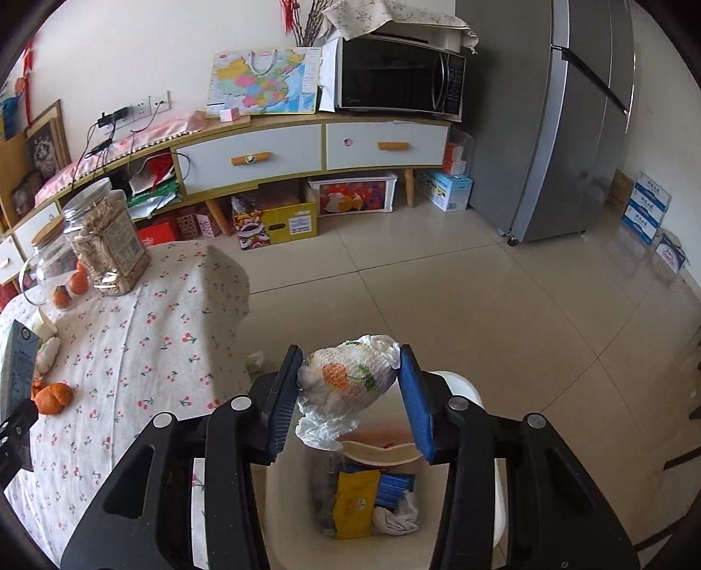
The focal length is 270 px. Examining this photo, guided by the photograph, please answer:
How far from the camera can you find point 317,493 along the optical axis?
33.0cm

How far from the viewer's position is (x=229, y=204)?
851mm

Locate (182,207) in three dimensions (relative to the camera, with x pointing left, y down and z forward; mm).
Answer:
(635, -298, 844)

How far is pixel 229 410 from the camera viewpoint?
70mm

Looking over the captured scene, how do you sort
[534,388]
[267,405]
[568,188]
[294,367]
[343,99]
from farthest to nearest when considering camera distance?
[568,188] > [343,99] > [534,388] > [294,367] > [267,405]

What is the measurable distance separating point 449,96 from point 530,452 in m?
1.008

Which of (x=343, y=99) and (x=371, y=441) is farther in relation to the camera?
(x=343, y=99)

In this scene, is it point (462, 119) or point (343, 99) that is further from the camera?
point (462, 119)

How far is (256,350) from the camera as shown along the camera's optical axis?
58.9 centimetres

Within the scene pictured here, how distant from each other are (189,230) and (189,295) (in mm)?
786

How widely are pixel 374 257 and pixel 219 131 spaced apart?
2.060ft

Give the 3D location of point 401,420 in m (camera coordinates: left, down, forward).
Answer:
(-0.073, 0.192, 0.351)

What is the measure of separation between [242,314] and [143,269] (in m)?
0.249

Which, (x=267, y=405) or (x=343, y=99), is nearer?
(x=267, y=405)

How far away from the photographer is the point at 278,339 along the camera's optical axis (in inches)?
24.23

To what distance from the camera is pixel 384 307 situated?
69.8 centimetres

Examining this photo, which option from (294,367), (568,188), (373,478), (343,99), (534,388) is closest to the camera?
(294,367)

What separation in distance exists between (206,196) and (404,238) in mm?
691

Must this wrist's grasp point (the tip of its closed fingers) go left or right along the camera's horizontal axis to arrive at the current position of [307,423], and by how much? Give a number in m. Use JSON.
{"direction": "left", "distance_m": 0.021}

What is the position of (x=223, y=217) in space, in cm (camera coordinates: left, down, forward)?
(44.9, -24.4, 86.1)

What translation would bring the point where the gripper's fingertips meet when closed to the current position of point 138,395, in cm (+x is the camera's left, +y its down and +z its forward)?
(20.6, 6.9, 5.5)

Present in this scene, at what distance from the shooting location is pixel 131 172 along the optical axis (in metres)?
0.632

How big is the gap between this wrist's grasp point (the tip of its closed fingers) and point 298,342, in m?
0.508

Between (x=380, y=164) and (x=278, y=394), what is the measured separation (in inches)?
37.18

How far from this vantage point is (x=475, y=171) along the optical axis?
99.9cm

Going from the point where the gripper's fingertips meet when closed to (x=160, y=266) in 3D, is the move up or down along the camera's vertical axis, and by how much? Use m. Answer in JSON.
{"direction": "up", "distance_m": 0.064}

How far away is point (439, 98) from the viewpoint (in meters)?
0.718
